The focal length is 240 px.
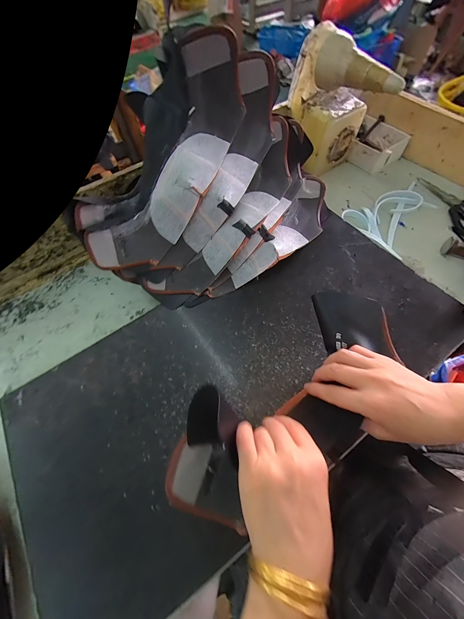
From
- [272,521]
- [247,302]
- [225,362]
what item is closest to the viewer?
[272,521]

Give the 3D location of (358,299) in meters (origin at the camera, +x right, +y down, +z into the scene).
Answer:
(0.152, -0.012, 0.285)

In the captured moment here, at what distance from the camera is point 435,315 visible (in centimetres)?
33.1

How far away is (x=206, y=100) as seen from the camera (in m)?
0.286

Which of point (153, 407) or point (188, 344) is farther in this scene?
point (188, 344)

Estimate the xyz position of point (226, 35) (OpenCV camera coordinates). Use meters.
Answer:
(-0.005, -0.264, 0.228)

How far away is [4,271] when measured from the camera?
1.330 ft

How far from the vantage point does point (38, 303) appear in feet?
1.377

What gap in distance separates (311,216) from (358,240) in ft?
0.298

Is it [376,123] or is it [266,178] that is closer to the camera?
[266,178]

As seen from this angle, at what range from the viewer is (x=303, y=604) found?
14.9 centimetres

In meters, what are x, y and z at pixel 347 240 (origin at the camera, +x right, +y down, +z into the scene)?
(0.200, -0.119, 0.408)

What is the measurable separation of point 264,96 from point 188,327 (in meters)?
0.315

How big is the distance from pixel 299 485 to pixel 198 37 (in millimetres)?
401

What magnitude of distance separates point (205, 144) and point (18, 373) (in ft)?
1.408

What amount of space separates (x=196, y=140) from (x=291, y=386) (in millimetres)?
342

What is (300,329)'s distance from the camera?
13.25 inches

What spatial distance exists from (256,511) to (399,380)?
0.169 meters

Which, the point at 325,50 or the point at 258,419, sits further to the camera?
the point at 325,50

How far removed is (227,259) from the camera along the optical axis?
0.356m

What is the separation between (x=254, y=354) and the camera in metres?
0.323

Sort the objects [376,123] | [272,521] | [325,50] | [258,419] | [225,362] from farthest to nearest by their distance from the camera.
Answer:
[376,123] → [325,50] → [225,362] → [258,419] → [272,521]

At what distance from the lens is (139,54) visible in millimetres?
1157
